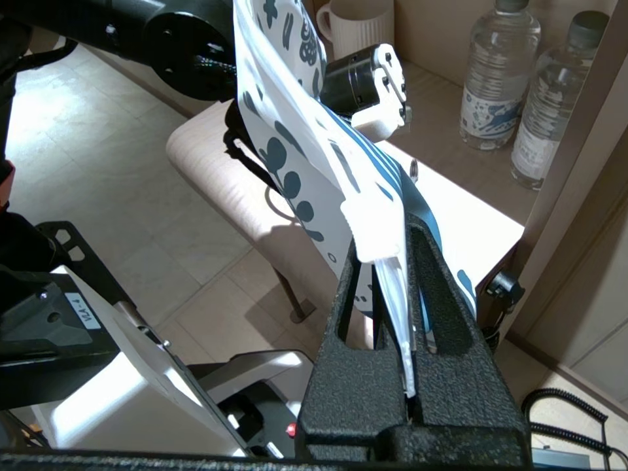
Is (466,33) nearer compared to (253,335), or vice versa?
(466,33)

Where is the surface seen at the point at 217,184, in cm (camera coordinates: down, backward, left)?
(-6.7, -56.6, 12.4)

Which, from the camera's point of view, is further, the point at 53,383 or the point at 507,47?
the point at 507,47

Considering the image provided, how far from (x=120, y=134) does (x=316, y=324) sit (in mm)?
1293

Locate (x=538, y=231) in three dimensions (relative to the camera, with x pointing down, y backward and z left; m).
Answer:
(-0.005, -0.405, -0.224)

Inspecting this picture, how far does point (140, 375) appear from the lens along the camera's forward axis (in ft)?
0.981

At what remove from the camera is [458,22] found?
563 mm

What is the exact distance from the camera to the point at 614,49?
246 mm

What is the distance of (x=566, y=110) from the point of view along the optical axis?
14.63 inches

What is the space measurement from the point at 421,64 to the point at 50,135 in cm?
193.2

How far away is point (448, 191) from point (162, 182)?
1.438 metres

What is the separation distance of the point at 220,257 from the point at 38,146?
3.752 ft

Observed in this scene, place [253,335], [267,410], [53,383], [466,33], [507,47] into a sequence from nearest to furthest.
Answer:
[53,383] → [507,47] → [466,33] → [267,410] → [253,335]

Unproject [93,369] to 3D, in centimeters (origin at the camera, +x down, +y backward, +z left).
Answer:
(8.8, -28.9, 14.3)

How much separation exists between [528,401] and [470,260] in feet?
2.503

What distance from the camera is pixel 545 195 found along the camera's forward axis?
1.204 ft

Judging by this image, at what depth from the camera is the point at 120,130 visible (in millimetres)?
1937

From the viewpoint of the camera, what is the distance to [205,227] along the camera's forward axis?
5.057 ft

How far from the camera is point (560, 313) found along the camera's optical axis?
84.7 centimetres

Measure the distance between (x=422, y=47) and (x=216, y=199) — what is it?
37.5cm

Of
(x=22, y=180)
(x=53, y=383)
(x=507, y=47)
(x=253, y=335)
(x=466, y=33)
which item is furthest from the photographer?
(x=22, y=180)

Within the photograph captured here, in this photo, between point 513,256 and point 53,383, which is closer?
point 53,383

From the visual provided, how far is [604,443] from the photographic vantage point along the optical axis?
0.916 metres
